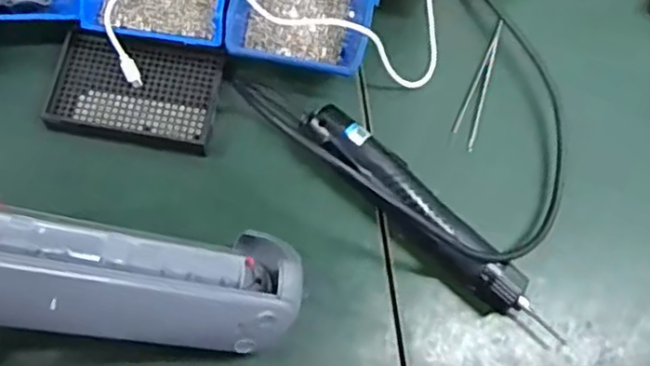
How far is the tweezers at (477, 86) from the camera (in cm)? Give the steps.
Edge pixels: (499, 20), (466, 150)
Physical size across the view ~ 11.3 cm
Apparent size = sqrt((499 - 466)**2 + (150 - 20)**2) = 134 px
Focal length ~ 660 px
Distance = focal length * physical size / apparent size = 660 * 11.3 / 134 = 55.7 cm
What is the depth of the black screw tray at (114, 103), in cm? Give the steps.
Edge pixels: (55, 76), (217, 103)
Physical size across the view ~ 13.6 cm
Apparent size = sqrt((217 - 55)**2 + (103 - 76)**2) = 164 px
Distance = focal length * physical size / apparent size = 660 * 13.6 / 164 = 54.7 cm
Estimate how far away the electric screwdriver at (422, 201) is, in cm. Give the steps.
Edge pixels: (315, 110), (562, 345)
Physical size across the view ~ 25.7 cm
Apparent size = sqrt((562 - 315)**2 + (345 - 110)**2) = 341 px
Distance = focal length * physical size / apparent size = 660 * 25.7 / 341 = 49.7 cm
